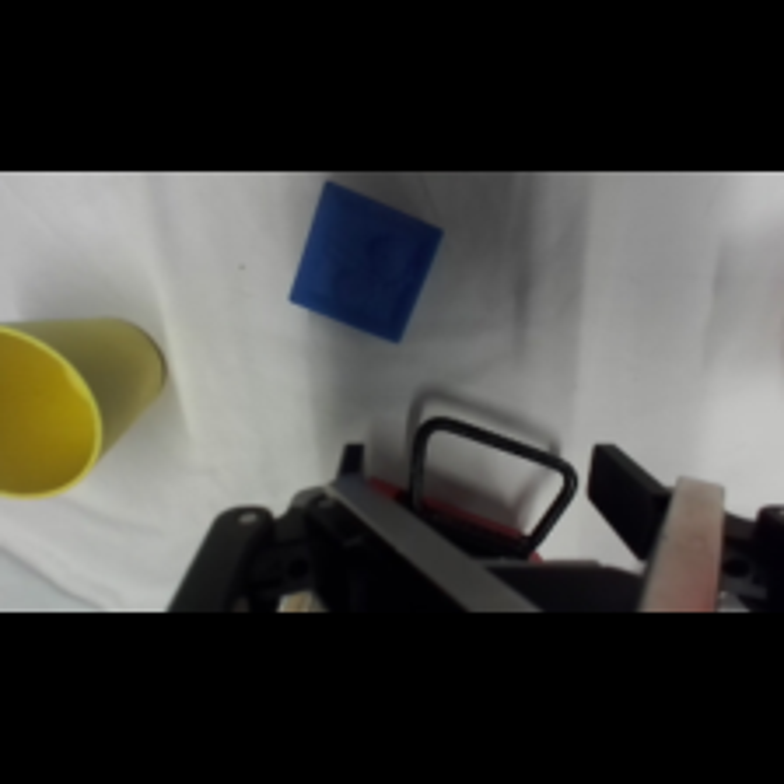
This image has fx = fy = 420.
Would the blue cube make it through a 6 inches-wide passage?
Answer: yep
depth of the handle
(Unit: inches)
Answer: 11.2
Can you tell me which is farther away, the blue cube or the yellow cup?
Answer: yellow cup
